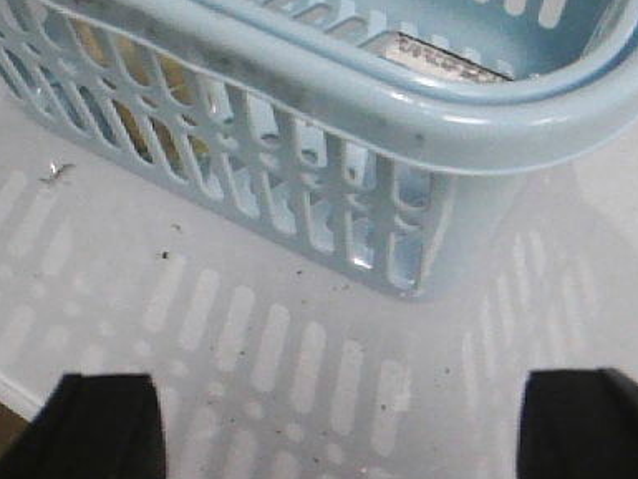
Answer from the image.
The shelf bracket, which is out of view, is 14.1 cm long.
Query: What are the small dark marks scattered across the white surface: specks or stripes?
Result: Specks
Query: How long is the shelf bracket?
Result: 14.1 cm
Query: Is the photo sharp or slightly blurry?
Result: The photo is slightly blurry and grainy.
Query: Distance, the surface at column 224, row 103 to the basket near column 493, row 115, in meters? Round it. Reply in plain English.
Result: Around 0.13 metres.
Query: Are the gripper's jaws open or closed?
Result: They are open.
